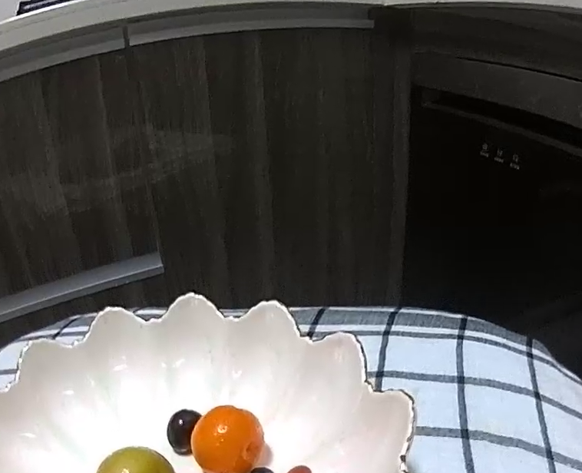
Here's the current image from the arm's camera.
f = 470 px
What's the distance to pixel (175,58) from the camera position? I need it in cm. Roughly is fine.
Close to 61 centimetres.
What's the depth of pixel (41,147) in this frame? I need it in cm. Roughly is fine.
I'd estimate 58 centimetres.
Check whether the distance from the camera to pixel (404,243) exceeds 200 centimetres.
No
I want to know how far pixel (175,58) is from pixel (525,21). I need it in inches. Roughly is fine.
About 17 inches, straight-line.
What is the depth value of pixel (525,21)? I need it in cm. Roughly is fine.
It's roughly 46 centimetres from the lens.
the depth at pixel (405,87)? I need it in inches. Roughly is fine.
28 inches from the camera.
